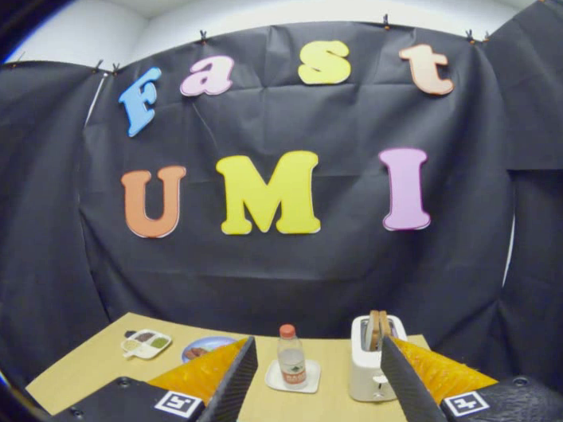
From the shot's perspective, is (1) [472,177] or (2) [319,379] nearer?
(2) [319,379]

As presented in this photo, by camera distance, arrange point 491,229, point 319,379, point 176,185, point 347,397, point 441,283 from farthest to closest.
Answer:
point 176,185, point 441,283, point 491,229, point 319,379, point 347,397

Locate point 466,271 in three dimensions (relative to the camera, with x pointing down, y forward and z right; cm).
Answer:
(22.2, 65.8, 59.8)

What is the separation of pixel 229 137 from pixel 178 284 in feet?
2.121

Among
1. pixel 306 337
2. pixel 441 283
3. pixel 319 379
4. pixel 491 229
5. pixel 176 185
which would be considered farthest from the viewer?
pixel 176 185

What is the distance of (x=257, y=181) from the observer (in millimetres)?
840

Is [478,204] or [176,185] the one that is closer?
[478,204]

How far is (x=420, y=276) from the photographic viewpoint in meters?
0.728

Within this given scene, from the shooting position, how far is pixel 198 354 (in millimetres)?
582

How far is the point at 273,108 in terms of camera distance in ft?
2.676

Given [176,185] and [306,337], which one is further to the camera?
[176,185]

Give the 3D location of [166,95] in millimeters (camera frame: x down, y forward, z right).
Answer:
(-563, 895, -508)

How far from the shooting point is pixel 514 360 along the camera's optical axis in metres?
0.399

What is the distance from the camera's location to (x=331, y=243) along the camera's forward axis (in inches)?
31.17

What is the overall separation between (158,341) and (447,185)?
43.30 inches

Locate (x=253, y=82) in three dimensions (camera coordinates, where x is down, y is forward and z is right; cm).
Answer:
(-54.0, 82.6, -12.1)

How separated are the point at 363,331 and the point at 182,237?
0.703m

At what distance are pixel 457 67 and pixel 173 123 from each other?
3.573ft

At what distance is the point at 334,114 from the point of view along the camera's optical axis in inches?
30.75

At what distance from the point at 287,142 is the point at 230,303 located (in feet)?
2.198

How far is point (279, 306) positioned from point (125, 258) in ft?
2.279

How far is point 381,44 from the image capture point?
0.720m

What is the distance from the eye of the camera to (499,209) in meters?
0.594
